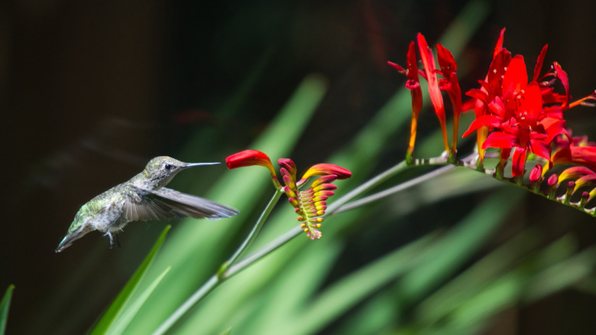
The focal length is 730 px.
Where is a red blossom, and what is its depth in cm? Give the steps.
Position in the image: (413, 92)
Edge pixels: (410, 42), (412, 154)
Apparent span = sqrt((412 - 410)**2 + (154 - 42)**2) = 112 px
Physical span ~ 5.3 cm
Distance = focal length * physical span / apparent span = 730 * 5.3 / 112 = 34.5 cm
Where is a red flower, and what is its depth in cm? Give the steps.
Position in the image: (291, 187)
Edge pixels: (241, 151), (326, 203)
Apparent span = sqrt((326 - 241)**2 + (203 - 151)**2) = 100 px
Physical span ~ 4.4 cm
Distance = focal length * physical span / apparent span = 730 * 4.4 / 100 = 32.1 cm
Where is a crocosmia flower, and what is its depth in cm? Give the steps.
Position in the image: (433, 89)
Edge pixels: (421, 34), (450, 160)
Apparent span = sqrt((450 - 421)**2 + (160 - 34)**2) = 129 px
Physical span ~ 6.2 cm
Distance = focal length * physical span / apparent span = 730 * 6.2 / 129 = 35.1 cm
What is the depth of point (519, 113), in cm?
33.4
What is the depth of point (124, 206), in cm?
31.8
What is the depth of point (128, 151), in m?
0.475
